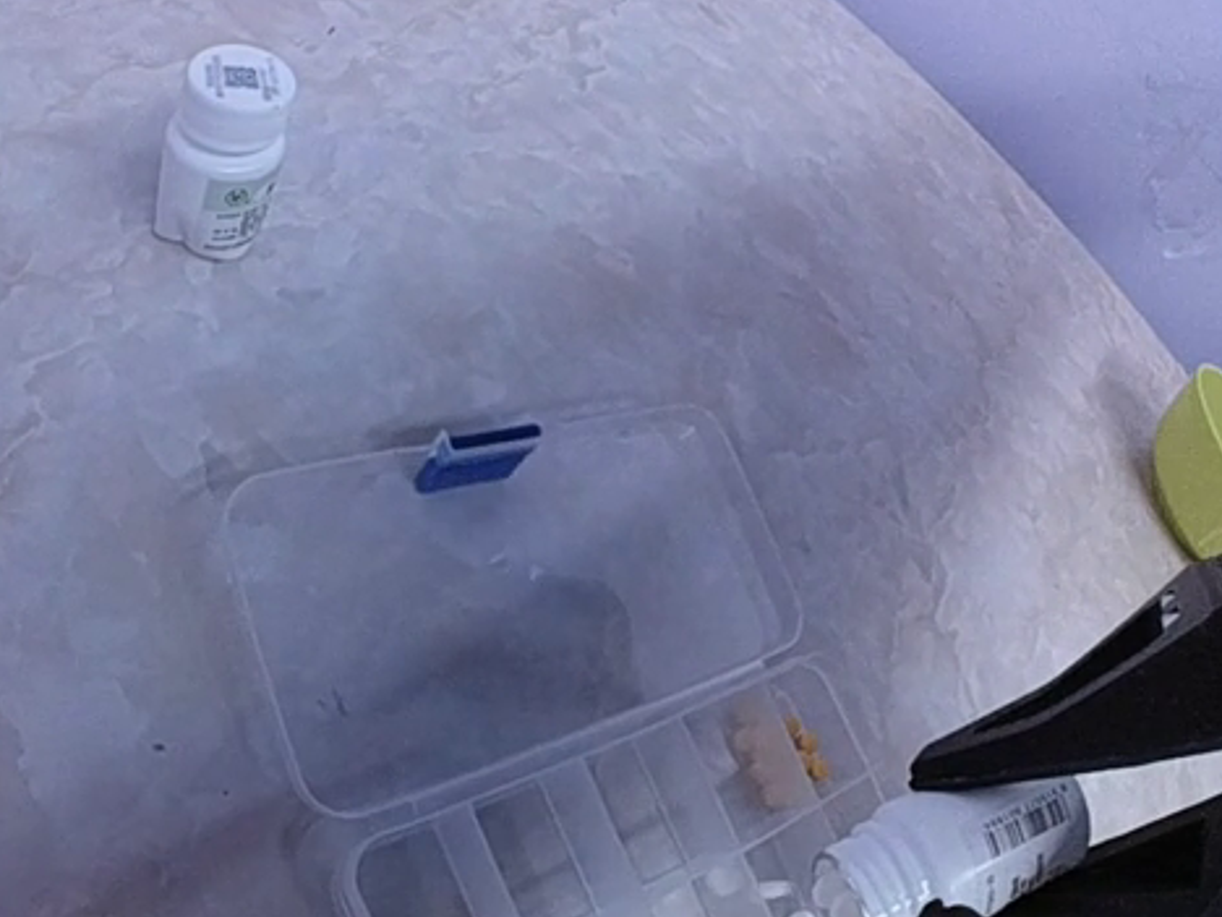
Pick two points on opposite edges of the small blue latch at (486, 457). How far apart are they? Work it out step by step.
True size ≈ 2.5 cm
Endpoints: (424, 465), (527, 452)
Size in the image = sqrt((527 - 424)^2 + (465 - 452)^2) = 104 px
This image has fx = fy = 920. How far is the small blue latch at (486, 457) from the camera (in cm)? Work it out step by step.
Depth = focal length * true size / size in the image = 920 * 2.5 / 104 = 22.1 cm
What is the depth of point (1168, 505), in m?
0.355
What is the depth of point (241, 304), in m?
0.216
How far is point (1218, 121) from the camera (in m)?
0.448
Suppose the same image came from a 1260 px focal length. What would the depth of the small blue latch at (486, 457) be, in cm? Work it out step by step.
Depth = focal length * true size / size in the image = 1260 * 2.5 / 104 = 30.3 cm
